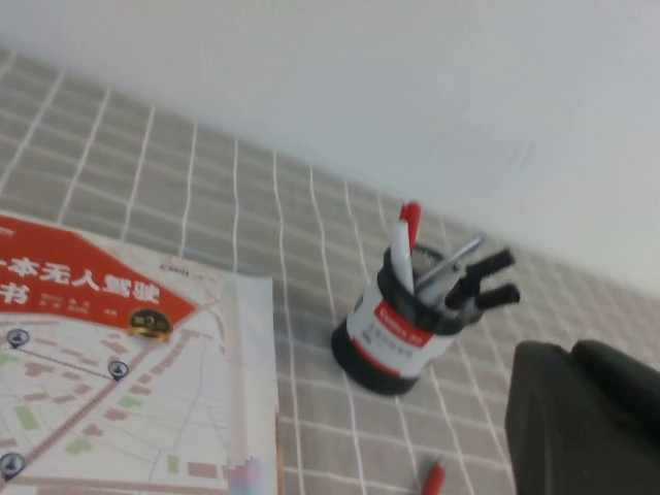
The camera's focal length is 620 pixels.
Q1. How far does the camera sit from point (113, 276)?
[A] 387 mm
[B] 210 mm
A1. A

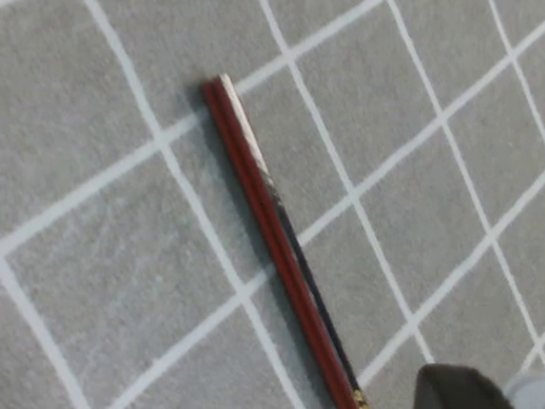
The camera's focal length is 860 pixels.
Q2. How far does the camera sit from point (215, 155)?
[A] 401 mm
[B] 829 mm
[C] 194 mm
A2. C

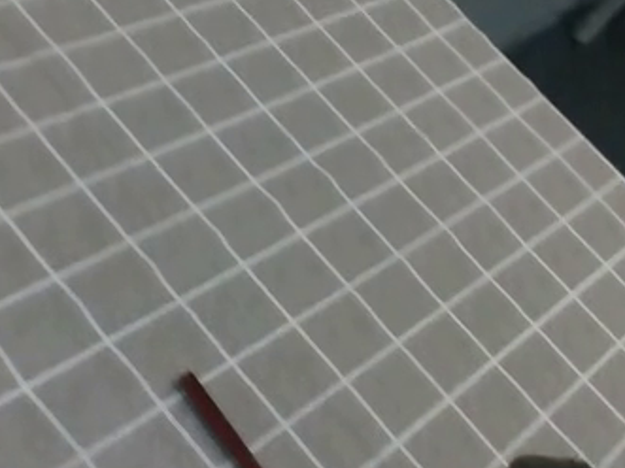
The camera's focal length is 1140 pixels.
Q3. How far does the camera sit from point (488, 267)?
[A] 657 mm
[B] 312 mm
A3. A

